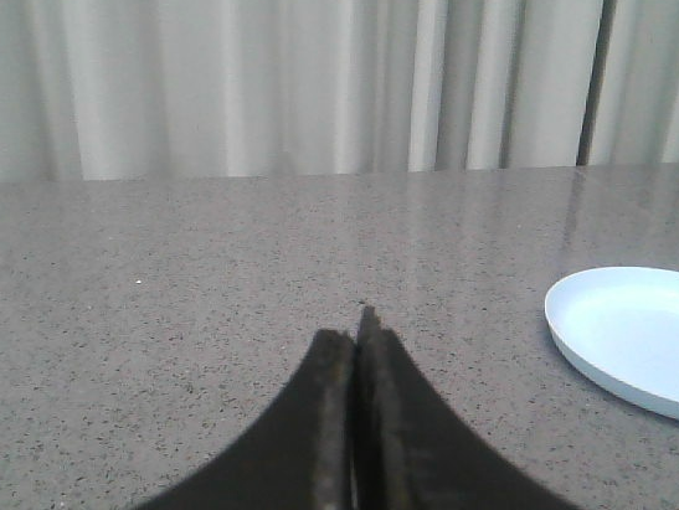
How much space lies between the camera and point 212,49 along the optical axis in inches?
28.60

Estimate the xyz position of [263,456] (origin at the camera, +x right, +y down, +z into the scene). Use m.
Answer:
(-0.009, 0.024, 0.075)

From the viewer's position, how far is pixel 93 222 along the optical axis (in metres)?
0.646

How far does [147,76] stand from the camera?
29.12 inches

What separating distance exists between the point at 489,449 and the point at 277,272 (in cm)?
46.9

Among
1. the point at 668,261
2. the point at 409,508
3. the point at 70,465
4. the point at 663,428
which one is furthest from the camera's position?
the point at 668,261

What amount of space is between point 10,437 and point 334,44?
55.8 centimetres

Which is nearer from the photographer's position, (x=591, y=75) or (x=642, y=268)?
(x=642, y=268)

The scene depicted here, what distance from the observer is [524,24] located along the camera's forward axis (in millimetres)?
787

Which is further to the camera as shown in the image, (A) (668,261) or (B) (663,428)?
(A) (668,261)

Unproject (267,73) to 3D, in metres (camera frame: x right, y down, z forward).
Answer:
(-0.089, -0.225, 0.753)

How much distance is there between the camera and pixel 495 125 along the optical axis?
81.9 cm

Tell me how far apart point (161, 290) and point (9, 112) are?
38.6cm

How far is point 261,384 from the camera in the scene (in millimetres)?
397

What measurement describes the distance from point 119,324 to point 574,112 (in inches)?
25.47

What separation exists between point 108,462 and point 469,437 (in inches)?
12.03

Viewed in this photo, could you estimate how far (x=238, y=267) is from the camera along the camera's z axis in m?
0.550

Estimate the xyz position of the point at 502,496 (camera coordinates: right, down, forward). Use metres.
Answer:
(0.018, 0.026, 0.066)

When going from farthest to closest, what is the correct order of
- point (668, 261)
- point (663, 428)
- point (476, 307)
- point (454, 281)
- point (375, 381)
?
point (668, 261) → point (454, 281) → point (476, 307) → point (663, 428) → point (375, 381)

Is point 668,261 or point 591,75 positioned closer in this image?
point 668,261

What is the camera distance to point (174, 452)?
344mm

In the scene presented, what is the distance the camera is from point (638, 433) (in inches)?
14.03

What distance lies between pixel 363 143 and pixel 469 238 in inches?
10.01
